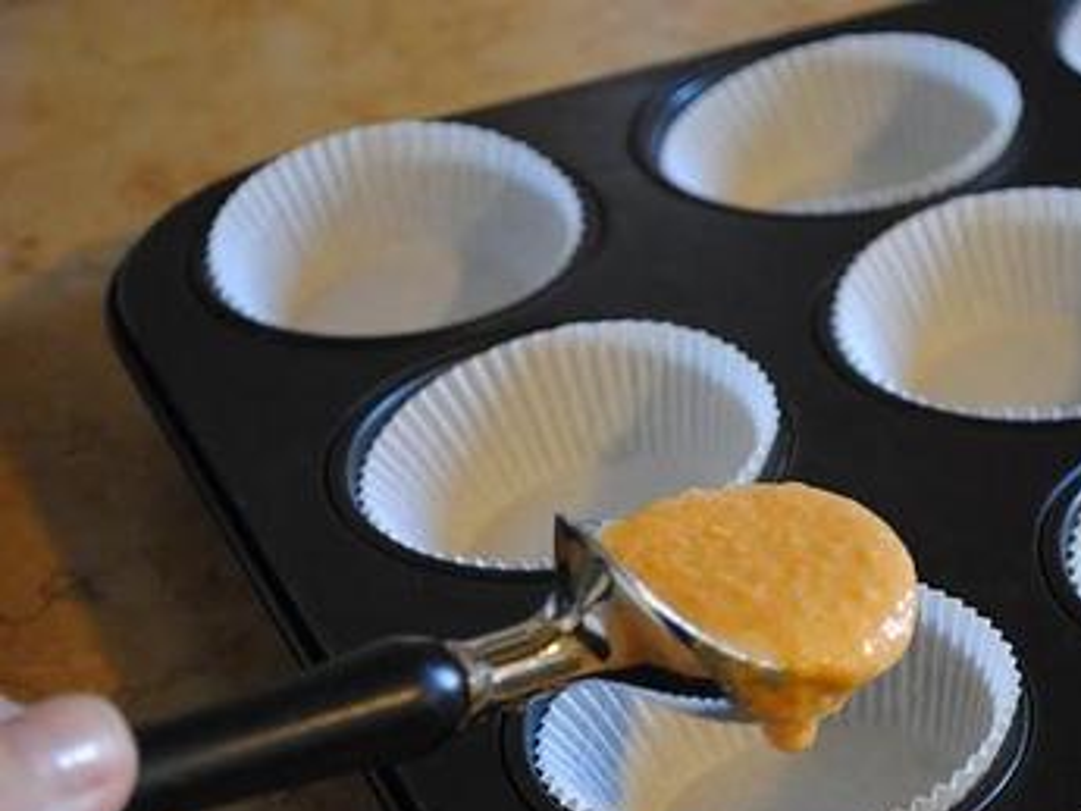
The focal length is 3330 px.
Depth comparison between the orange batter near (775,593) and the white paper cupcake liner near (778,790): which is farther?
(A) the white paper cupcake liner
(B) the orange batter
(A) the white paper cupcake liner
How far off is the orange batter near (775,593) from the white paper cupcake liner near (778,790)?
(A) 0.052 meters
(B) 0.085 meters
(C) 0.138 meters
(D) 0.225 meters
(B) 0.085 meters
